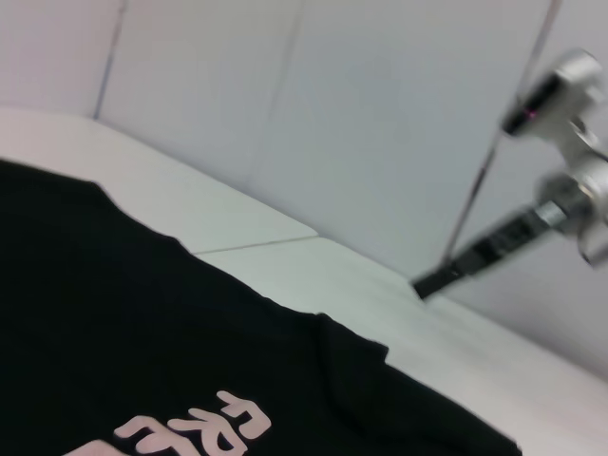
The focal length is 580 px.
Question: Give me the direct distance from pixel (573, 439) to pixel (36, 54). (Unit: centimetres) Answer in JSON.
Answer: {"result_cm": 100.9}

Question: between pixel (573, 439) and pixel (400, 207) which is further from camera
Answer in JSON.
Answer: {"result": "pixel (400, 207)"}

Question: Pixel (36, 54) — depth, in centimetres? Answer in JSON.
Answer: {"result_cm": 103.6}

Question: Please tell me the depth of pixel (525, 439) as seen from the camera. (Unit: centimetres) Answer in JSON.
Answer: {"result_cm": 53.3}

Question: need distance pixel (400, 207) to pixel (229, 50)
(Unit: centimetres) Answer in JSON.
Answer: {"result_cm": 42.5}

